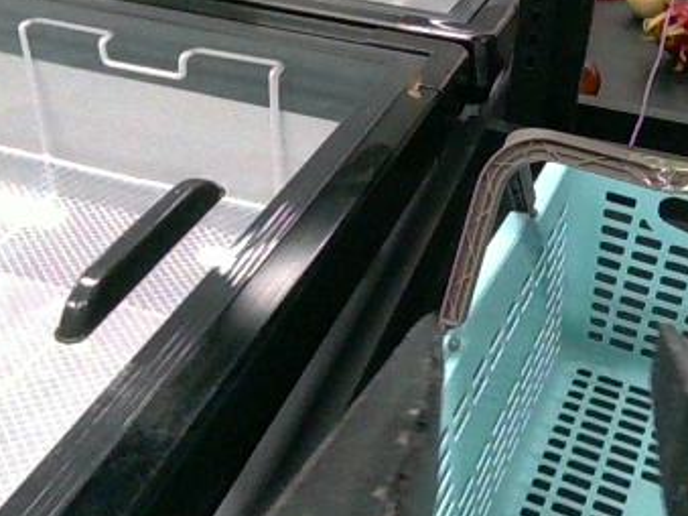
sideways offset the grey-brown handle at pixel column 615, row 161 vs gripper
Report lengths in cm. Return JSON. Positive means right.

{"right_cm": 7.1}

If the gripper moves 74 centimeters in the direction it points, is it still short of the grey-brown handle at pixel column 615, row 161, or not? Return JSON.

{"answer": false}

